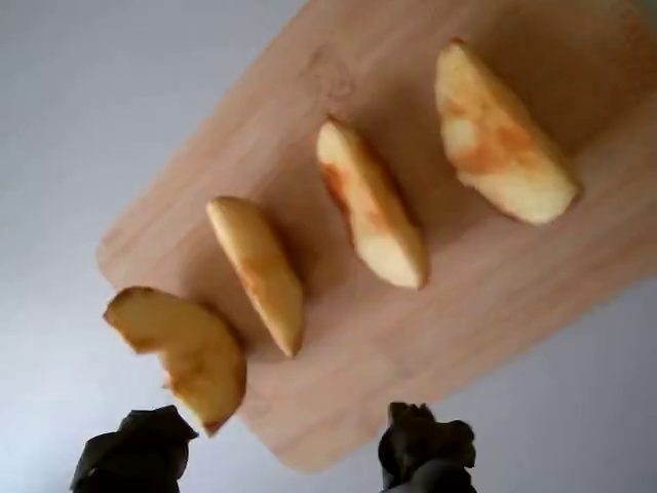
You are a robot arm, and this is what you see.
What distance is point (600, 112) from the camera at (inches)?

5.9 inches.

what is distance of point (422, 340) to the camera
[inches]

7.6 inches.

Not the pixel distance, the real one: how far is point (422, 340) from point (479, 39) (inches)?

5.6 inches.

